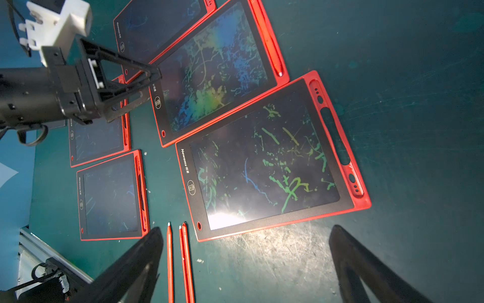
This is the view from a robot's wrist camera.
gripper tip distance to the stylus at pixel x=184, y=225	20.1 cm
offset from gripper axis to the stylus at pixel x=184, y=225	left by 9.1 cm and down by 13.6 cm
